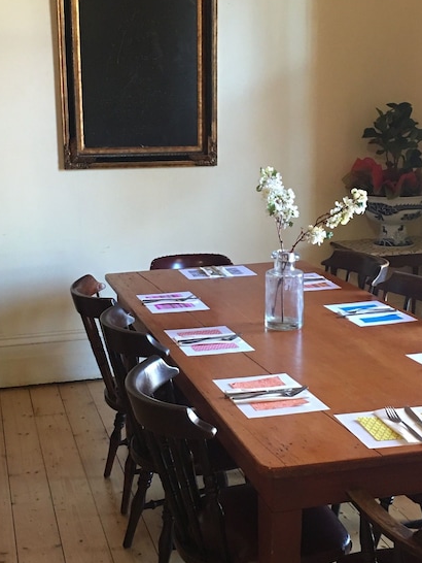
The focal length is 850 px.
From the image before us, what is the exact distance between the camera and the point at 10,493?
10.5 feet

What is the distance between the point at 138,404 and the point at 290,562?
47cm

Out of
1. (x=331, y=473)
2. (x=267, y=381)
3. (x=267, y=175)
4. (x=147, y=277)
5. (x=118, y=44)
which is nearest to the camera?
(x=331, y=473)

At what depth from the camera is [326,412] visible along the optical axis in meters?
1.99

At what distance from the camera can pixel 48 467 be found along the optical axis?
3.41 m

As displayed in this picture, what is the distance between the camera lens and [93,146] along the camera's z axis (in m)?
4.30

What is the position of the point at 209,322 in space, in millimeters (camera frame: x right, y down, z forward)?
(-5, 134, 2775)

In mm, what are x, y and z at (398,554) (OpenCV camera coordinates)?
(366, 531, 1644)

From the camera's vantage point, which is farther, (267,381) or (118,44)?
(118,44)

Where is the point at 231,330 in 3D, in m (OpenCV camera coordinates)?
(0.06, 0.16, 2.67)

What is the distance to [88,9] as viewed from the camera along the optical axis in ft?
13.7

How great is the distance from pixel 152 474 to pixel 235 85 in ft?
7.55

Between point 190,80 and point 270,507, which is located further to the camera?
point 190,80

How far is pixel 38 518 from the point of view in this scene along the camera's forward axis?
300 cm

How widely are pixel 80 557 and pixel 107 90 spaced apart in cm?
241

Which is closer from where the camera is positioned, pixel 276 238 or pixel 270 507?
pixel 270 507

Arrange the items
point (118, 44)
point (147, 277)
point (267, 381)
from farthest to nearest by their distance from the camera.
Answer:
point (118, 44) > point (147, 277) > point (267, 381)

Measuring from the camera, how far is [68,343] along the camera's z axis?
14.5ft

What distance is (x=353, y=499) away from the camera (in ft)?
5.63

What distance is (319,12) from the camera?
4.55 metres

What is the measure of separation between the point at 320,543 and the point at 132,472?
1.03 meters

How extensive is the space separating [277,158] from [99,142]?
3.22 feet

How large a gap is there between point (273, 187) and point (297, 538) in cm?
115
